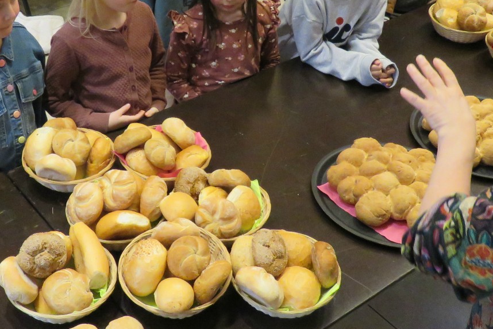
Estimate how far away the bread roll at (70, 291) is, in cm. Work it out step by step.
Edges: (40, 295), (93, 295)
True size: about 9.3 cm
Size in pixels = 93 - 40 = 53 px
Focal length: about 660 px
Depth = focal length * true size / size in pixels = 660 * 9.3 / 53 = 115.8 cm
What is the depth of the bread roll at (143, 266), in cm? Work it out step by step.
Edges: (143, 239), (143, 296)
True size: about 10.3 cm
Size in pixels = 296 - 239 = 57 px
Depth = focal length * true size / size in pixels = 660 * 10.3 / 57 = 119.3 cm
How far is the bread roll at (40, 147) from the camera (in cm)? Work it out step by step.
Edges: (23, 160), (54, 129)
True size: about 9.8 cm
Size in pixels = sqrt((54 - 23)^2 + (160 - 129)^2) = 44 px
Depth = focal length * true size / size in pixels = 660 * 9.8 / 44 = 147.0 cm
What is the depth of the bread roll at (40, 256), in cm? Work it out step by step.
Edges: (17, 255), (71, 255)
True size: about 10.0 cm
Size in pixels = 71 - 17 = 54 px
Depth = focal length * true size / size in pixels = 660 * 10.0 / 54 = 122.2 cm
